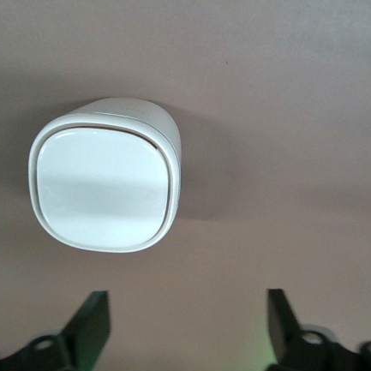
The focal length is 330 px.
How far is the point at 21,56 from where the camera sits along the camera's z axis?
1.255 ft

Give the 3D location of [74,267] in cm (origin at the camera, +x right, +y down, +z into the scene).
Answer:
(-16.2, 12.0, 49.9)

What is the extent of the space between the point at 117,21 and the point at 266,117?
0.662ft

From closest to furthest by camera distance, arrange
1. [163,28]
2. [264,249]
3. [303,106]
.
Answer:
[163,28] < [303,106] < [264,249]

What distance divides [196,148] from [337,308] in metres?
0.35

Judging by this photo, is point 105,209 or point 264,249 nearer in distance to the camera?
point 105,209

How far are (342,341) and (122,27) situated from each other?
0.58 meters

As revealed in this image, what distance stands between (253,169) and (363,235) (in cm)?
19.7

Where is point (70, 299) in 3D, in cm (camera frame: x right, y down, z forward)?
(-17.5, 17.5, 52.3)

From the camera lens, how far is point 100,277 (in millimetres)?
504

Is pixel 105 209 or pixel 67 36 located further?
pixel 67 36

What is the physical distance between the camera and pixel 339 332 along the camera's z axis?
0.54m

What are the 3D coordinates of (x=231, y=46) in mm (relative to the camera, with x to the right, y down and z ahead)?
(52, -158, 366)

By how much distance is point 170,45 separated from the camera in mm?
369

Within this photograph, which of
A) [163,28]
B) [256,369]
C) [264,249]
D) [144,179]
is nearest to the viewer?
[144,179]

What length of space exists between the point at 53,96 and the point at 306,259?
40.7cm

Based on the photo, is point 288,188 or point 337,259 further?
point 337,259

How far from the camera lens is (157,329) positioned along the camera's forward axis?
544mm

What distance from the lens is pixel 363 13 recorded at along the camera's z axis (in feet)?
1.13

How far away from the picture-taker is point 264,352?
0.56 m

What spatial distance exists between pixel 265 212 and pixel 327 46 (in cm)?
22.2

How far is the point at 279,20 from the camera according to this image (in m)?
0.35

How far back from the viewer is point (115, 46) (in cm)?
37.3
